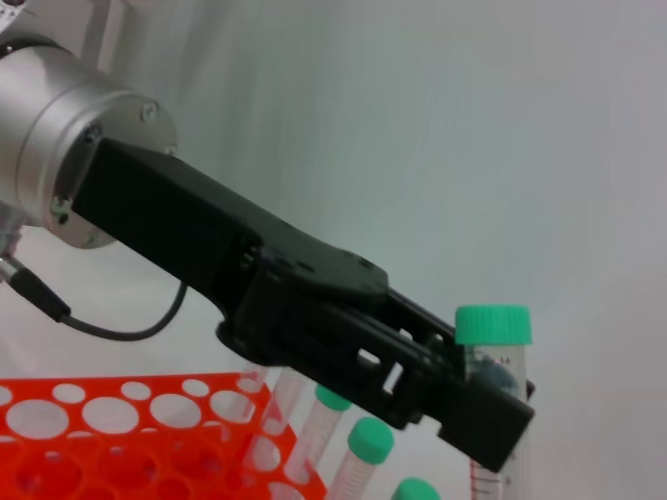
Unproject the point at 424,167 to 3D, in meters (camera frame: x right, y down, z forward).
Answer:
(0.082, -0.082, 0.616)

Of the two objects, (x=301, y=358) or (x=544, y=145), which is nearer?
(x=301, y=358)

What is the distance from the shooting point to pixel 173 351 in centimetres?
50.1

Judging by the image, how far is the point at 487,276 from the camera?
1.786ft

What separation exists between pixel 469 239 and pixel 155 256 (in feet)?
1.374

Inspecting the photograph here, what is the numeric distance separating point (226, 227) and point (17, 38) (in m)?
0.090

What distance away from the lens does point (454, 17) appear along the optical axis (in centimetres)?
59.6

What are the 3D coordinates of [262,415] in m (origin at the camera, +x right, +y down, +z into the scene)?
(-0.048, 0.100, 0.387)

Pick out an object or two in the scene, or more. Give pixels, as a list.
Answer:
- tube (496, 367)

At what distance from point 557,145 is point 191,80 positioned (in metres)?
0.688

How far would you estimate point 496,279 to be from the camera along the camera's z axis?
0.536m

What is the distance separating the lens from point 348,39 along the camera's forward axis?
0.729 metres

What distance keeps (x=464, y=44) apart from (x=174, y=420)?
0.416 metres

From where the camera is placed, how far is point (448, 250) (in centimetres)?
58.3

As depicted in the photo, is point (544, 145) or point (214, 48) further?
point (214, 48)

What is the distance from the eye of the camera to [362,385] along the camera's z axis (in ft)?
0.539

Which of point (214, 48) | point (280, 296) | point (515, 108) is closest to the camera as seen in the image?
point (280, 296)

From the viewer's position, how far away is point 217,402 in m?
0.395
